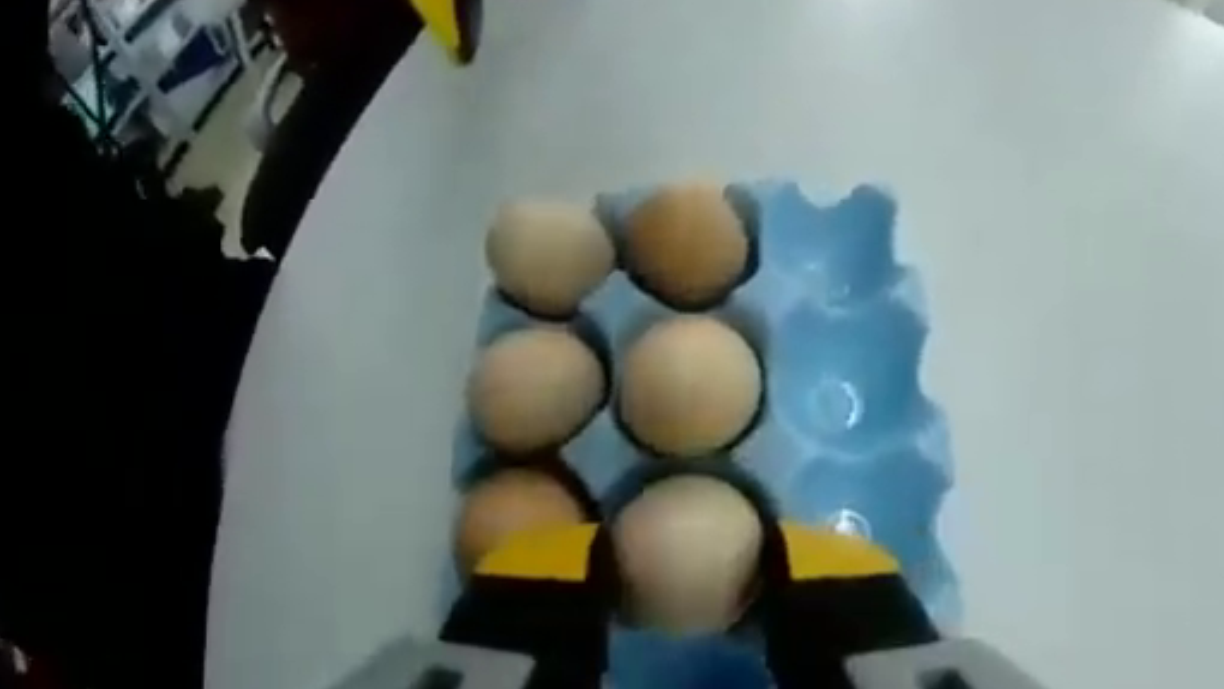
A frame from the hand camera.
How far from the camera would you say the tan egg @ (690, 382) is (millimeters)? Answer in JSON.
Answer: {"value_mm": 124}
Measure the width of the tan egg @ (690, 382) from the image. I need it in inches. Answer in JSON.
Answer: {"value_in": 1.5}
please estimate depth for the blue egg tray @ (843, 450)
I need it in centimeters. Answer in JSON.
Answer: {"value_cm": 13.1}
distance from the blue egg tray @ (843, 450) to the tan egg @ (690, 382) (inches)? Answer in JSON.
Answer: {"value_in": 1.9}
